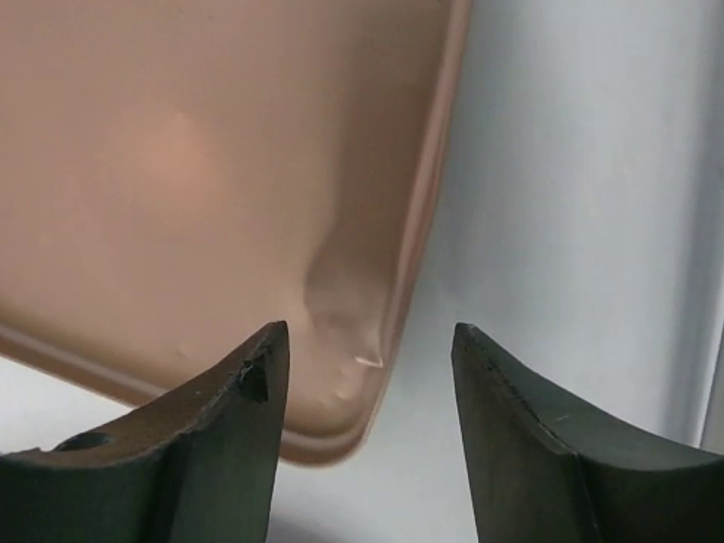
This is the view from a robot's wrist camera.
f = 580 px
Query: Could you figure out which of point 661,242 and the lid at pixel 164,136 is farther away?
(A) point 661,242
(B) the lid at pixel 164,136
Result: (B)
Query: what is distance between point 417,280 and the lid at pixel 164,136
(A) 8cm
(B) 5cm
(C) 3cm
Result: (A)
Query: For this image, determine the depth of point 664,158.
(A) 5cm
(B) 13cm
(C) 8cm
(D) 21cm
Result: (B)
